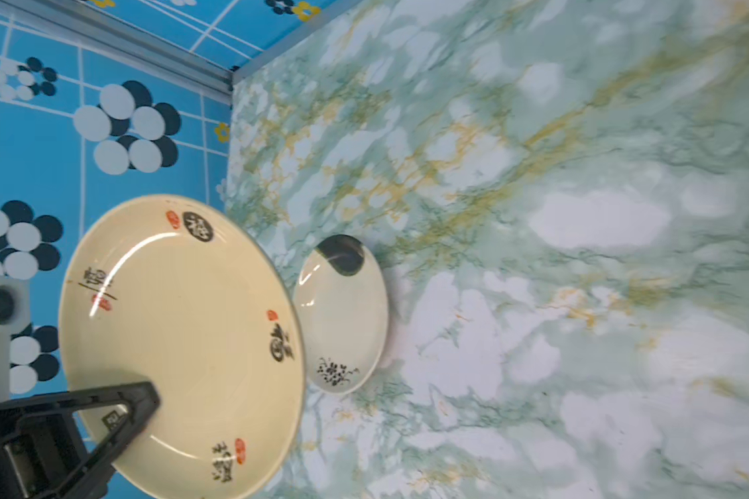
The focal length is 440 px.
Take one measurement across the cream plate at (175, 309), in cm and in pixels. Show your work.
Real span: about 15.0 cm
Edges: (107, 213), (261, 485)
Apparent span = sqrt((261 - 107)^2 + (485 - 213)^2) = 313 px
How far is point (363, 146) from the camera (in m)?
0.45
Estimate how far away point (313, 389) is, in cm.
47.2
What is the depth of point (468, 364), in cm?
34.4
